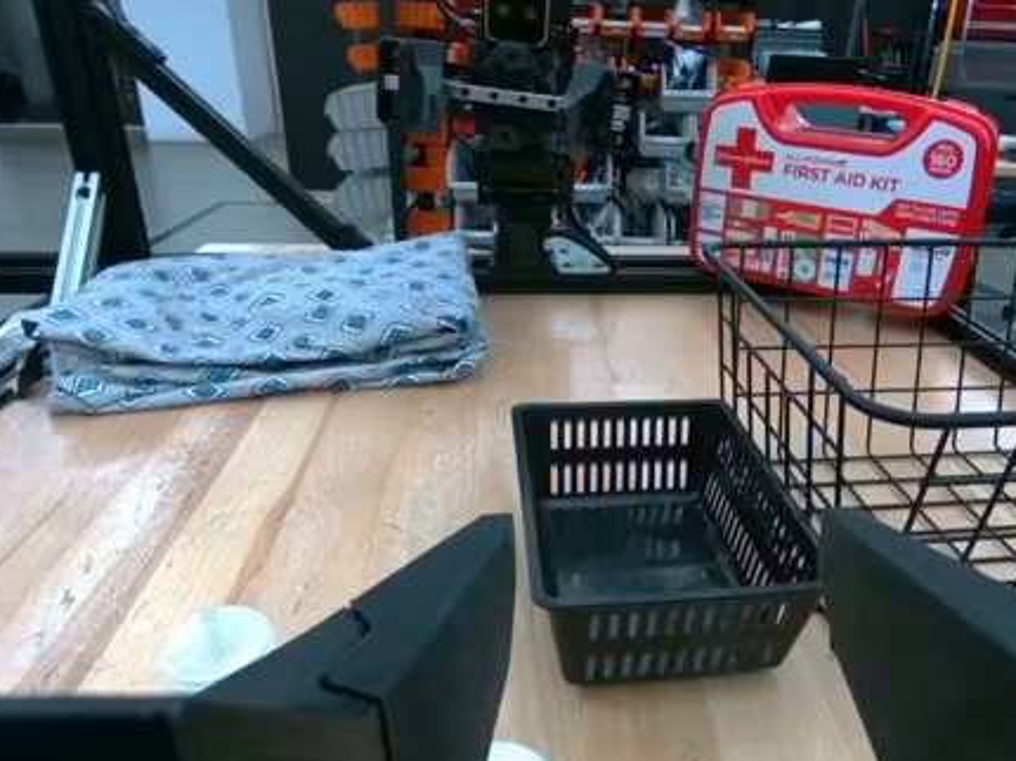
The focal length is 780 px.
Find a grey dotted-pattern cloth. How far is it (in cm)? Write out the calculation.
Location: (187, 327)
Endpoints: (46, 343), (477, 303)
Size in pixels = sqrt((477 - 46)^2 + (343 - 303)^2) = 433 px
Actual size: about 28.1 cm
Distance = focal length * actual size / size in pixels = 780 * 28.1 / 433 = 50.6 cm
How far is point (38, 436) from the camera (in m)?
0.46
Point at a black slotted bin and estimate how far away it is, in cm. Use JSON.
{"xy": [669, 547], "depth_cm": 38.2}
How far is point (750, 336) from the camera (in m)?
0.65
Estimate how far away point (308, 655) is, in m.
0.07
